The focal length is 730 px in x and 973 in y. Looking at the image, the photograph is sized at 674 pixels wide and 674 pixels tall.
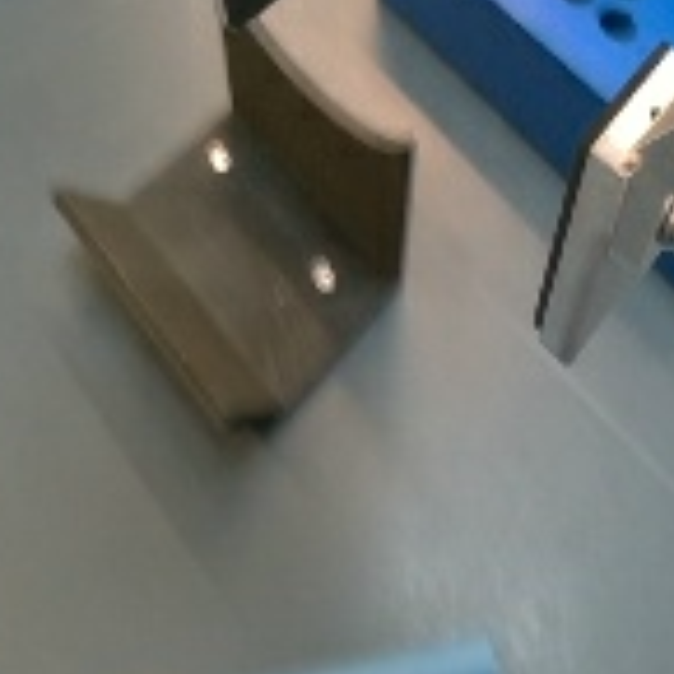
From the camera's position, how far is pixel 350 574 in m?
0.293

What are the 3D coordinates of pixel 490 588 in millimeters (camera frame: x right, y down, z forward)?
(61, 74, 290)

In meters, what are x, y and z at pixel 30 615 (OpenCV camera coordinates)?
(-0.118, 0.080, 0.288)

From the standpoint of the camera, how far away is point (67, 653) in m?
0.282

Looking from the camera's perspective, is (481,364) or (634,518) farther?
(481,364)

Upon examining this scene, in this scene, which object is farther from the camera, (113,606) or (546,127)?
(546,127)

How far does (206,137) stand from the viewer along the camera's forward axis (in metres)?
0.374

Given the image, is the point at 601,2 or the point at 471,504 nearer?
the point at 471,504

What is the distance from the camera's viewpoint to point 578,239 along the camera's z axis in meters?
0.119

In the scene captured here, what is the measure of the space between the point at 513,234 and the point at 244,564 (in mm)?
176

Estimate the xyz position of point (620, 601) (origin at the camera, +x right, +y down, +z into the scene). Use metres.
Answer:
(0.112, 0.078, 0.287)

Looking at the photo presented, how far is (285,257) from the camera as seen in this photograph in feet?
1.131

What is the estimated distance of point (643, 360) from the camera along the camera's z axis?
329mm

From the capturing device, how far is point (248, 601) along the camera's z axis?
28.9cm

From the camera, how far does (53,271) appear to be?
35.1cm

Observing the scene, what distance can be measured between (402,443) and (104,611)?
0.422 ft

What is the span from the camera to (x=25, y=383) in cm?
32.7

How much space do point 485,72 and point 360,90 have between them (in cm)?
6.9

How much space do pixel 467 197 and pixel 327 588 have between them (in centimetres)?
16.4

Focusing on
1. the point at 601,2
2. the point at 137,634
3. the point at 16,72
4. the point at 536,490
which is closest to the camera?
the point at 137,634

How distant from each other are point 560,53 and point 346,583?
208mm

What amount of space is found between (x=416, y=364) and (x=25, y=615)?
0.176 m

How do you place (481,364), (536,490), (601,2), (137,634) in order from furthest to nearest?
(601,2) > (481,364) > (536,490) > (137,634)
